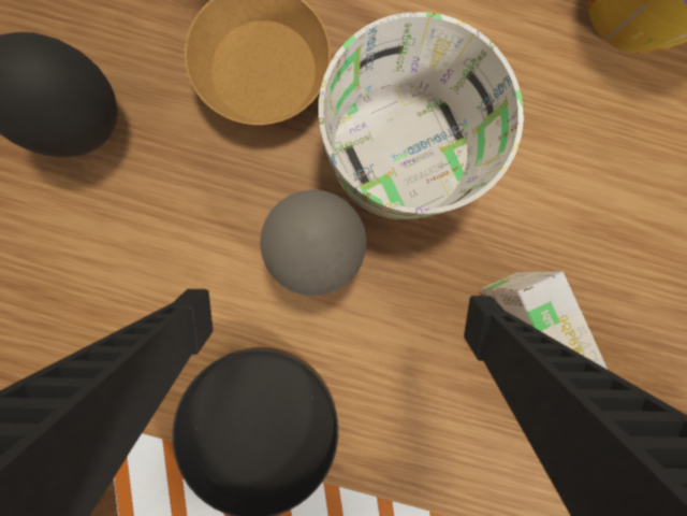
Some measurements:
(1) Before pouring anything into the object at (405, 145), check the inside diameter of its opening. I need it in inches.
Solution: 4.5 inches
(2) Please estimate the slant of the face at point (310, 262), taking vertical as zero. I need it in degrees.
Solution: 66°
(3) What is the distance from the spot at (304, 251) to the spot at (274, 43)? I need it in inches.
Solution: 6.7 inches
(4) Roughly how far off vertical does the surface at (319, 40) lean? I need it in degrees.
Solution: 28°
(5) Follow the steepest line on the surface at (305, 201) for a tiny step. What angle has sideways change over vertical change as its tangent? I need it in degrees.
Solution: 48°
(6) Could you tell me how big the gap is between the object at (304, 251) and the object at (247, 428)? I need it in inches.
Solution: 1.7 inches
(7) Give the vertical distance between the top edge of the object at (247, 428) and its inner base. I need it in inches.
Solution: 0.6 inches
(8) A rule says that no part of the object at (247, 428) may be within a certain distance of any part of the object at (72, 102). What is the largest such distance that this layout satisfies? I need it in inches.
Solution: 6.3 inches
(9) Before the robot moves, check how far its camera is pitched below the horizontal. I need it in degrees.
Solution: 86°
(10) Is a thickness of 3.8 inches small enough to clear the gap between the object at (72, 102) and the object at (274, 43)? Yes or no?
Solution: no
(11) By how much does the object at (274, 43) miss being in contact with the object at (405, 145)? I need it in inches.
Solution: 0.4 inches
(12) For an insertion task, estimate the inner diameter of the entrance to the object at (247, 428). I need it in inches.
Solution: 4.1 inches
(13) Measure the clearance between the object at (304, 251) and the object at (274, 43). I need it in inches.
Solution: 2.1 inches
